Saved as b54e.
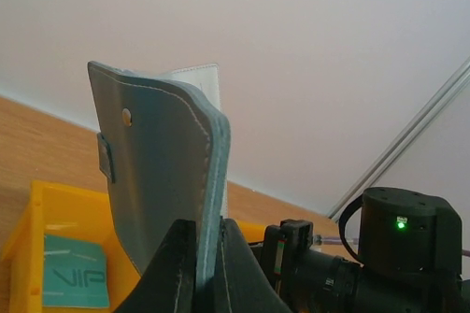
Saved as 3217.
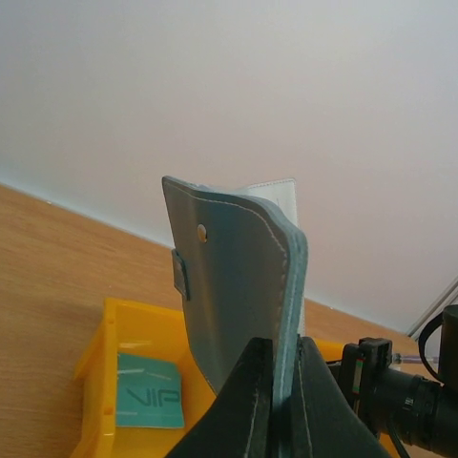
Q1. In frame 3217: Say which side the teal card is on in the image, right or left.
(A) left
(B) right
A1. (A) left

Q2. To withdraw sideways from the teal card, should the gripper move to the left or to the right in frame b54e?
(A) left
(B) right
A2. (B) right

